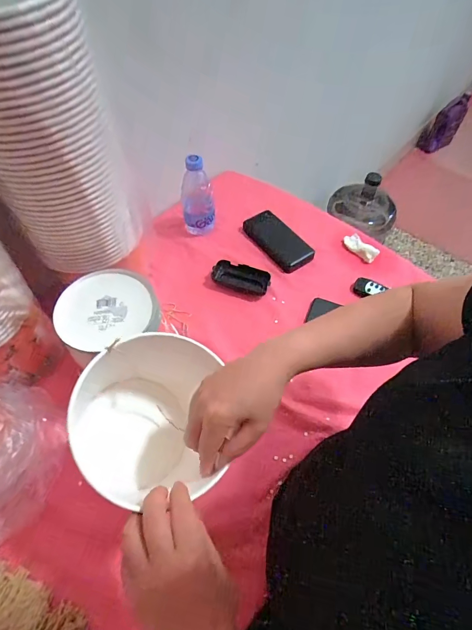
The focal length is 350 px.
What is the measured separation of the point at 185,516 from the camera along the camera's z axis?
0.975 feet

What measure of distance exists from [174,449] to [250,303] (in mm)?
301

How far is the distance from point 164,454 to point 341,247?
0.543 metres

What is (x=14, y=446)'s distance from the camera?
0.416 meters

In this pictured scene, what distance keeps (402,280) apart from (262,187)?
338 mm

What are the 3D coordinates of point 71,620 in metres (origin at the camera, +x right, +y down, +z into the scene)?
(-0.187, 0.346, 0.400)

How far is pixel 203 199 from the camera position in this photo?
69.9 cm

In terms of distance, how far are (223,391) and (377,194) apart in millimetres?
1327

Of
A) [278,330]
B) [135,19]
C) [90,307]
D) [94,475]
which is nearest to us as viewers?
[135,19]

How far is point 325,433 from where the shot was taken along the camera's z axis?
52.7cm

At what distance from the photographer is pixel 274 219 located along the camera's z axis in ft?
2.424

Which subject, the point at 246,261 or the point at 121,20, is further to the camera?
the point at 246,261

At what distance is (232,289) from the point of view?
26.14 inches

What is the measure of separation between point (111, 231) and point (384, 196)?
1261 millimetres

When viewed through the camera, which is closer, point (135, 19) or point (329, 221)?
point (135, 19)

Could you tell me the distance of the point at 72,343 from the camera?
0.430m

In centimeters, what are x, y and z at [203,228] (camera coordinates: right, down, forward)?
(-6.6, -17.9, 72.8)

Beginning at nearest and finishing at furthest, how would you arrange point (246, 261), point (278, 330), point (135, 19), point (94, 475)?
point (135, 19) < point (94, 475) < point (278, 330) < point (246, 261)

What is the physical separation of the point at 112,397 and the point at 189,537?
20.4 centimetres

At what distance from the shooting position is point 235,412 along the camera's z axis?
0.322 metres

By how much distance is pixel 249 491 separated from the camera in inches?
19.36

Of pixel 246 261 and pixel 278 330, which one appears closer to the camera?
pixel 278 330

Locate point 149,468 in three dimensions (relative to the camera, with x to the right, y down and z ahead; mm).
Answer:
(-106, 188, 433)
